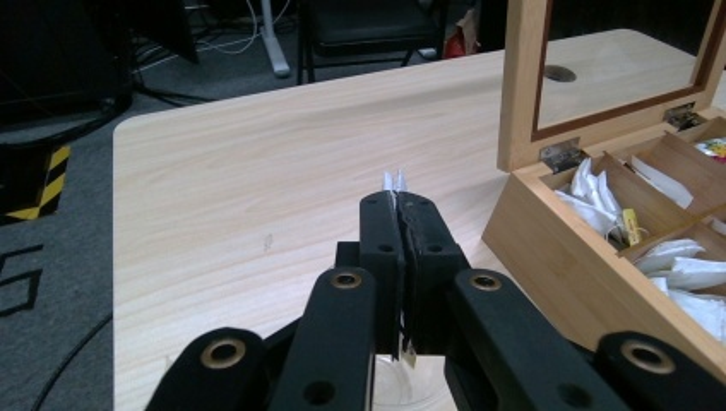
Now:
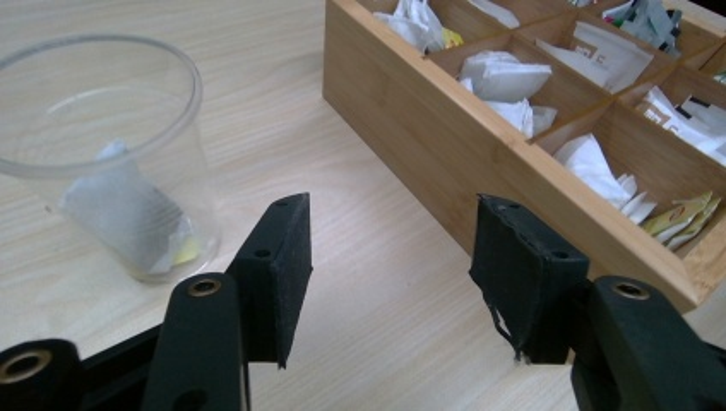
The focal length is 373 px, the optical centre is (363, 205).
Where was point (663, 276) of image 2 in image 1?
out of view
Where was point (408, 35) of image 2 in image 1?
[594, 221]
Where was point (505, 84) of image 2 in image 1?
[696, 280]
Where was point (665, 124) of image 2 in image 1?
out of view
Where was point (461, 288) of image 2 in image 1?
out of view
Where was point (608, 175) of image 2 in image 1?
out of view
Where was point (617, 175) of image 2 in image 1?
out of view
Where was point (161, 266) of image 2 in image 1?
out of view
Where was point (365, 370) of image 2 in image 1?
out of view
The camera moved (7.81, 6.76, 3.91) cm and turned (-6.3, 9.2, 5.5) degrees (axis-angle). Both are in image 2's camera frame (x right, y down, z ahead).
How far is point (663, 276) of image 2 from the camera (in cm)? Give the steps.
Same point in image 1: out of view, so can't triangulate
Estimated depth ≈ 12.4 cm
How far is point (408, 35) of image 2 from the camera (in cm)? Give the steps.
Same point in image 1: (594, 221)
Lens distortion: small
With the camera's turn undone = (594, 221) rotated by (6.3, -9.2, -5.5) degrees = (517, 162)
Parallax in y = 162 - 35 = 127 px
Pixels from centre = 162 - 205 = -43 px
Depth = (focal length × move down - pixels from centre × move ahead) / parallax = (373 × 6.76 - (-43) × 3.91) / 127 = (2521.48 - (-168.13)) / 127 = 2689.61 / 127 = 21.2 cm
